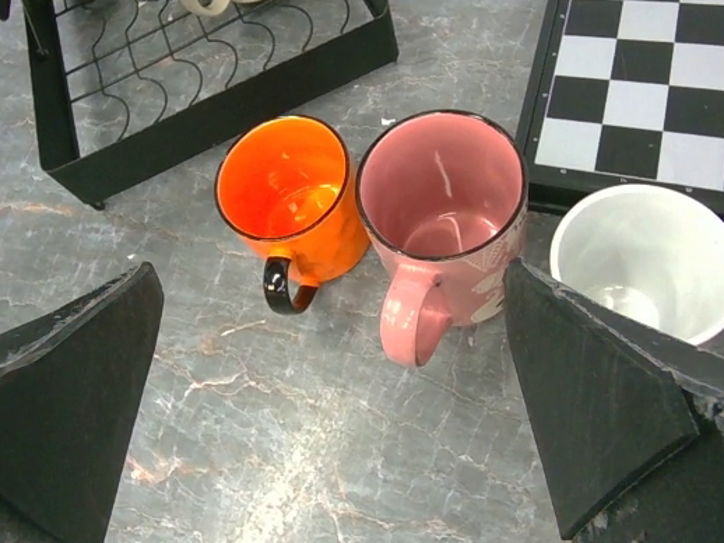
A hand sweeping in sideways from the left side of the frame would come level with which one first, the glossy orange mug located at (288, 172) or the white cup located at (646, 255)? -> The glossy orange mug
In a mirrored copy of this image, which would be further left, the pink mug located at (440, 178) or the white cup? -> The white cup
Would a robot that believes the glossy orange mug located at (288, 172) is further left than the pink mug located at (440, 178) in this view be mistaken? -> No
